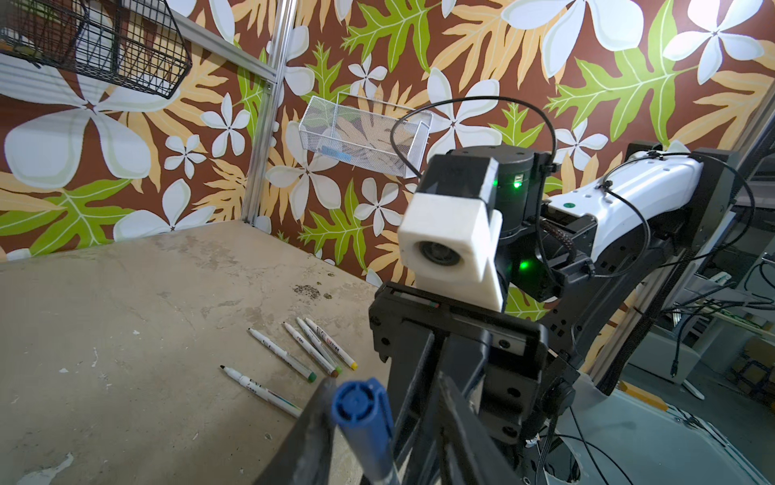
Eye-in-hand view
Input: Ignoring left-right and up-down, how far ahead of the fingers along the gripper's axis is the white marker at [243, 379]? Answer in centimeters. No need to be exact. Just the number.
Output: 17
Input: In this picture, the pen at [313, 352] is left of the gripper or right?
Output: left
Input: I need to line up with the white marker at [243, 379]. How far sideways? Answer in centimeters. No need to be exact. Just the number. Count left as positive.
Output: 18
Input: how far to the blue cap from the fingertips
Answer in centimeters. No need to be exact. Just the number.
Output: 3
Input: How far must you still advance to be level with the pen at [313, 352]? Answer in centimeters. No need to be exact. Just the number.
Output: 24
